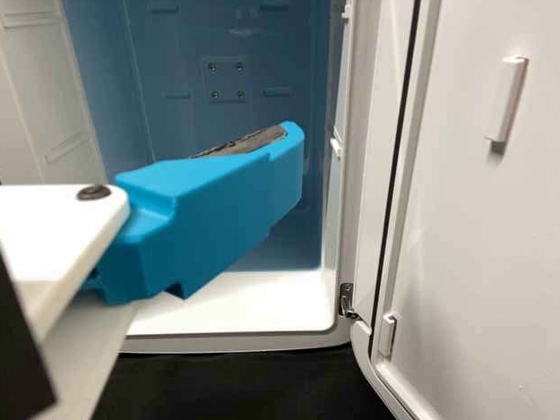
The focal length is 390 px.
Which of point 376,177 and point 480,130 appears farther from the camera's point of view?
point 376,177

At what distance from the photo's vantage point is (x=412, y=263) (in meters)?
0.247

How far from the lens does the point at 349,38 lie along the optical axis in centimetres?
23.7

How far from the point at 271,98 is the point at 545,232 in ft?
1.107

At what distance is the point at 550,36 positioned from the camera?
0.147 meters

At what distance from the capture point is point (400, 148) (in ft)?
0.743

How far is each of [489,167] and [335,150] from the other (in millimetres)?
124

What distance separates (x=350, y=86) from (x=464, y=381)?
189 millimetres

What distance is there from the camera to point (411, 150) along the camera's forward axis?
22.2 centimetres

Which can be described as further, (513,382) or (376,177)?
(376,177)

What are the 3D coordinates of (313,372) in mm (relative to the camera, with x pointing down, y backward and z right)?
(139, -332, 28)

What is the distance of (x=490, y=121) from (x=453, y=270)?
84mm

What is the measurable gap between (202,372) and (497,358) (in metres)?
0.234

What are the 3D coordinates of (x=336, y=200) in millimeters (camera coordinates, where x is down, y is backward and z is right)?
(-8, -300, 43)

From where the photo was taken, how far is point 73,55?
307mm

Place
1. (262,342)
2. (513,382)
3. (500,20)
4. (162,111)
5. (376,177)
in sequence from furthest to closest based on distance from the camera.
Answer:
(162,111)
(262,342)
(376,177)
(513,382)
(500,20)

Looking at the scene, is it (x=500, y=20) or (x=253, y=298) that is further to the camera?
(x=253, y=298)

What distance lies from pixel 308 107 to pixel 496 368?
1.084ft

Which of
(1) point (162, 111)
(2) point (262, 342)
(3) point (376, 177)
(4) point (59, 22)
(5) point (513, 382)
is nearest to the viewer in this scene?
(5) point (513, 382)

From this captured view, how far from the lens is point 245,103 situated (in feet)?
1.482

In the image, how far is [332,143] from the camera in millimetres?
301

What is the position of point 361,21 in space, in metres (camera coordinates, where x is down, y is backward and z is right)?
(-0.110, -0.231, 0.048)

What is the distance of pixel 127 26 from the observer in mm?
399
